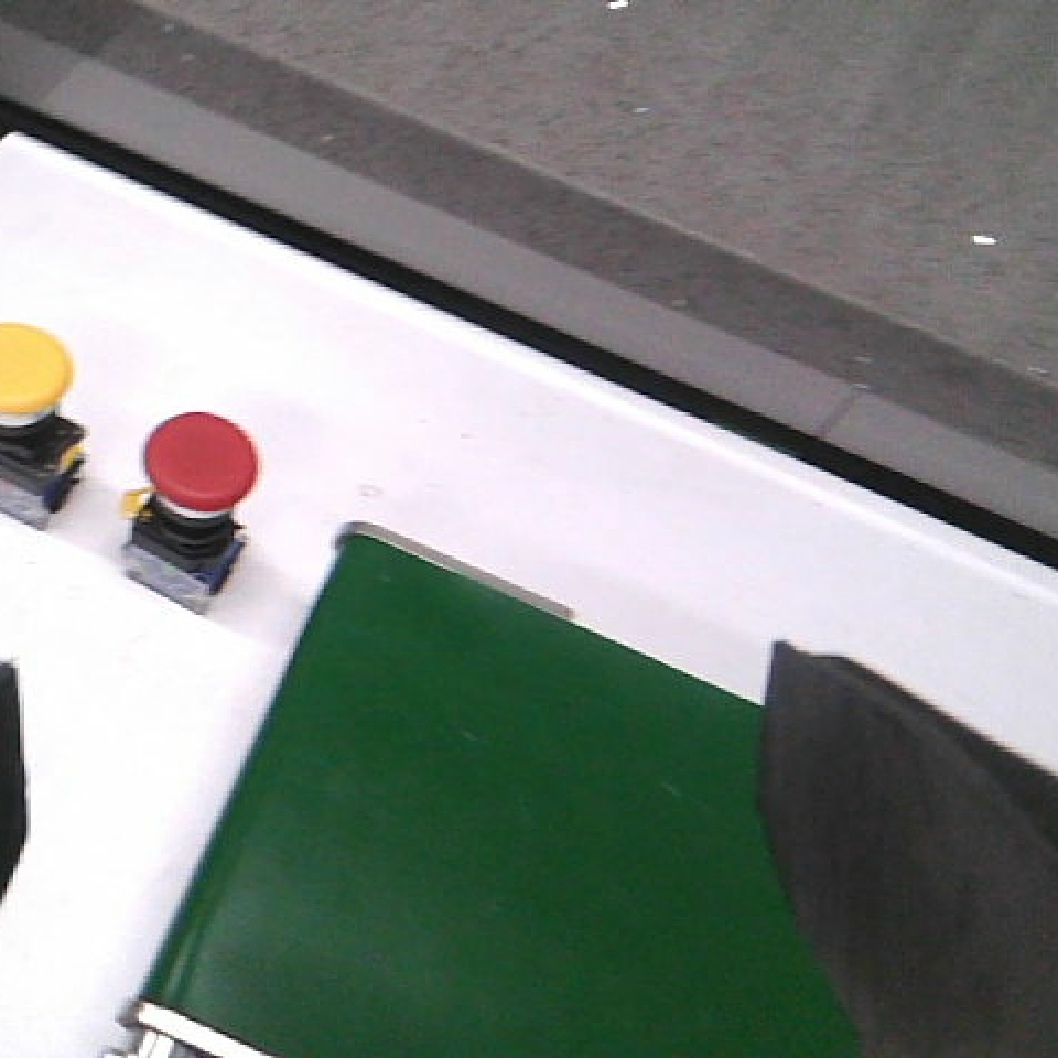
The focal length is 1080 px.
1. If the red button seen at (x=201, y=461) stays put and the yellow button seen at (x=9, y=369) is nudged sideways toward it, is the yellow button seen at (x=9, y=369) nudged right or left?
Right.
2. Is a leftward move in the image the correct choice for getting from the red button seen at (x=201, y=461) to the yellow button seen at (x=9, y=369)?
Yes.
